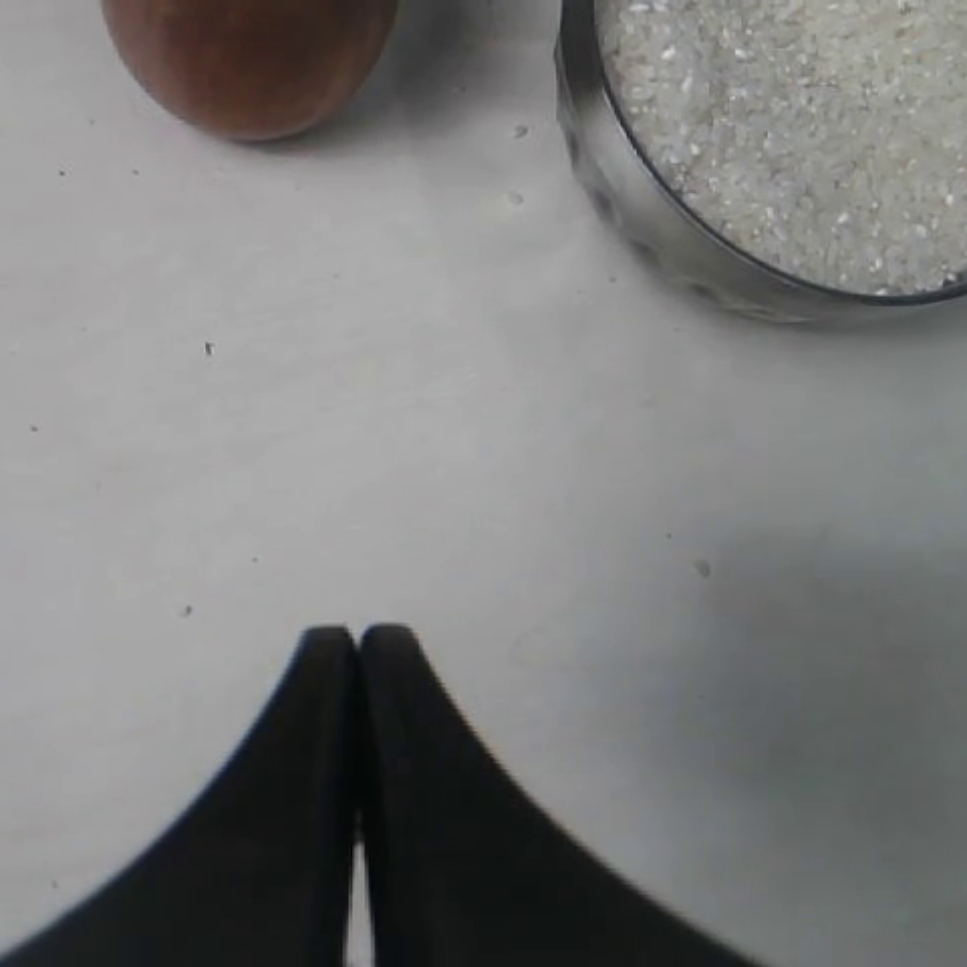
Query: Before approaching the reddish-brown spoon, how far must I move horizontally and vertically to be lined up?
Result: left 2.6 cm / up 7.1 cm
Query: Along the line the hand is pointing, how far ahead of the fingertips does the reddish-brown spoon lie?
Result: 14.5 cm
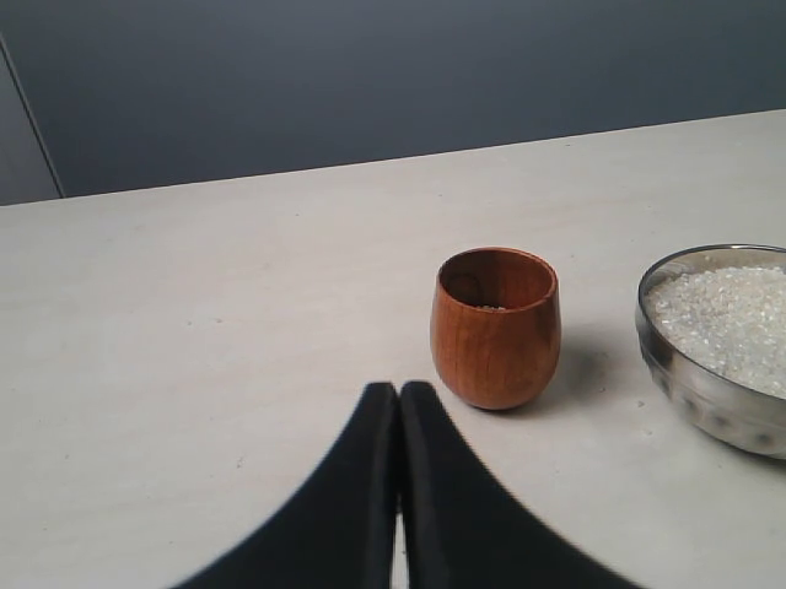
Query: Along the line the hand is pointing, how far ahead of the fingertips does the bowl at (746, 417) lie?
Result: 14.0 cm
